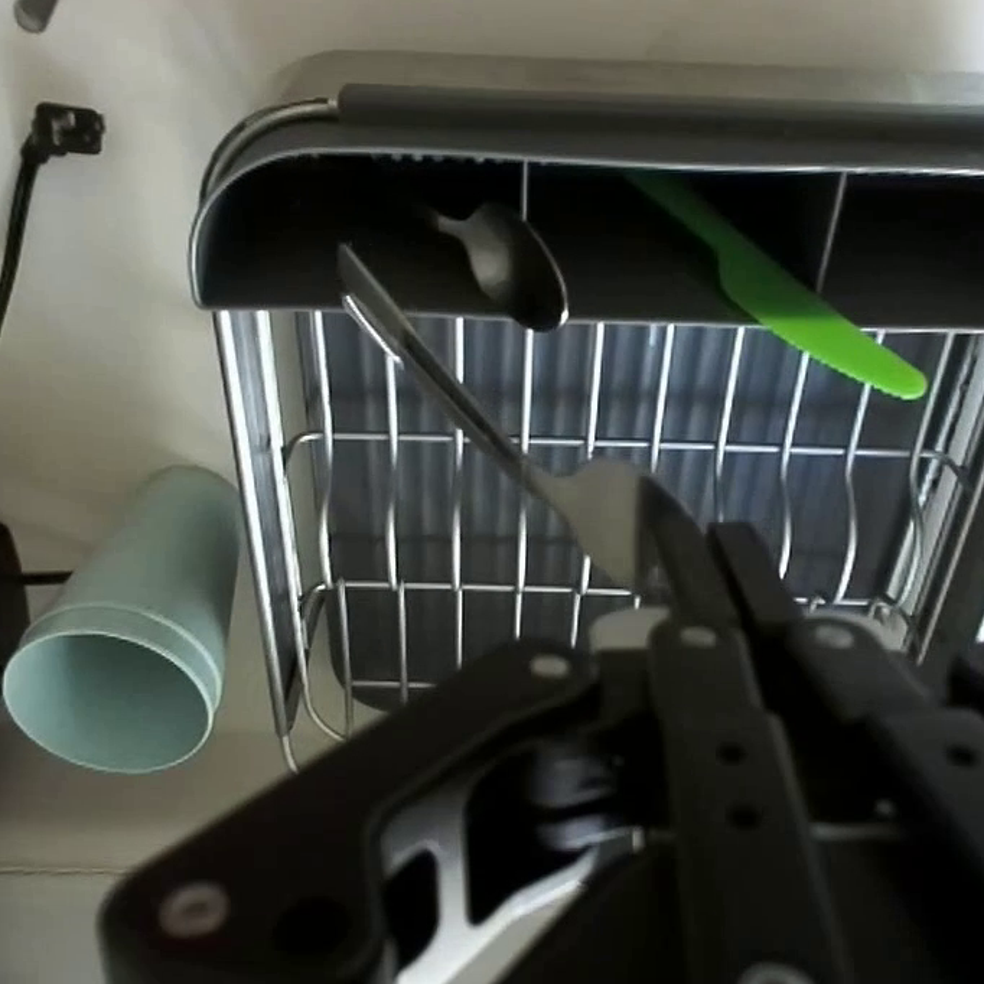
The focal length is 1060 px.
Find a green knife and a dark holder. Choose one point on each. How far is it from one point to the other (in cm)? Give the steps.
Green knife: at (798, 313), depth: about 33.7 cm
Dark holder: at (665, 124), depth: about 32.3 cm
Gap across the image: about 7.1 cm
Depth gap = 33.7 - 32.3 = 1.4 cm
Total distance = sqrt(gap across the image^2 + depth gap^2) = sqrt(7.1^2 + 1.4^2) = 7.2 cm
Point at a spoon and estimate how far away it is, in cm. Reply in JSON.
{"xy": [517, 266], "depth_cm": 32.8}
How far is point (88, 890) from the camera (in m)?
0.586
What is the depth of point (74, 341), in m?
0.520
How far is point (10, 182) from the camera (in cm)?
47.6
